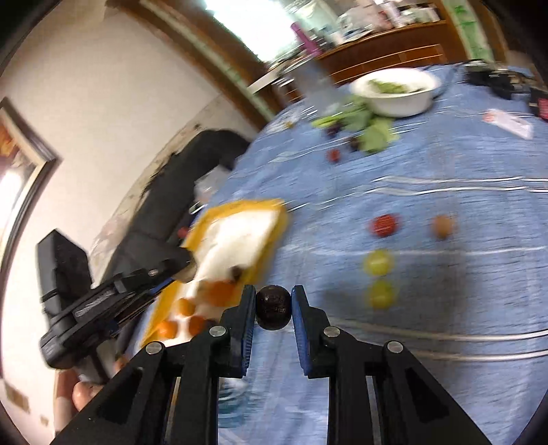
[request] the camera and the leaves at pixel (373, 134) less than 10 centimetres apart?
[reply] no
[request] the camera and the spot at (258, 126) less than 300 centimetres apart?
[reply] yes
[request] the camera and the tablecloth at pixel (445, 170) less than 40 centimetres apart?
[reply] yes
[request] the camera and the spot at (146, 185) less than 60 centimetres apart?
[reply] no
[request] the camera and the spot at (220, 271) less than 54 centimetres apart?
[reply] yes
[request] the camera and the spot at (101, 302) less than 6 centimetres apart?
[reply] no
